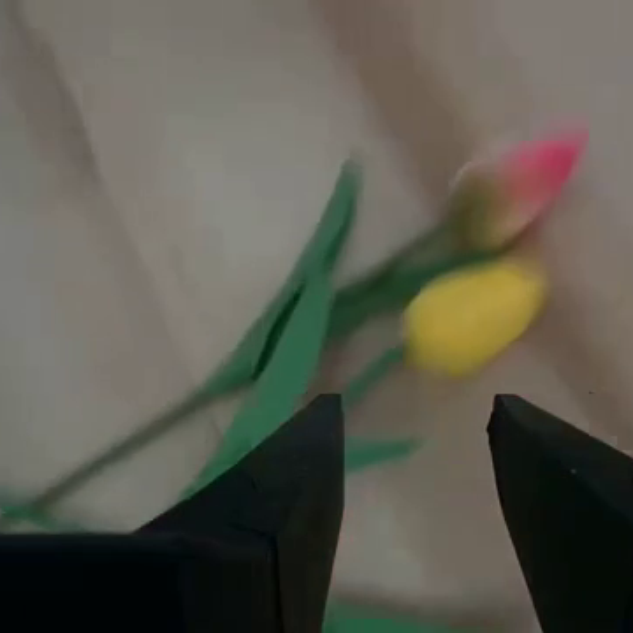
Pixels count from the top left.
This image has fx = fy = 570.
When packing items in order from the camera's right side to its left side, would the gripper be packed after the pink bud located at x=521, y=180?
a. no
b. yes

b

Suppose the pink bud located at x=521, y=180 gets nudged to the left in the picture; would it end up more centred?
a. no
b. yes

b

